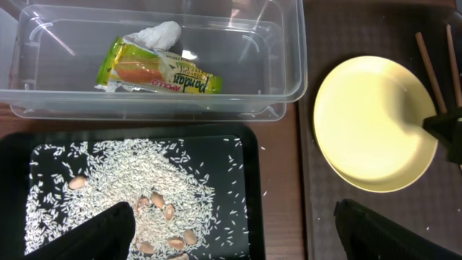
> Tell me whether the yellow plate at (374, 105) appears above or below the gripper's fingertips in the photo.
Above
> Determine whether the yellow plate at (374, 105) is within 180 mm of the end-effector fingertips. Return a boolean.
False
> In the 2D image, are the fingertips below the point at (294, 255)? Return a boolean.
False
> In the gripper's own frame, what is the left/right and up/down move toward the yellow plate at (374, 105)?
Right: 206 mm, then down: 44 mm
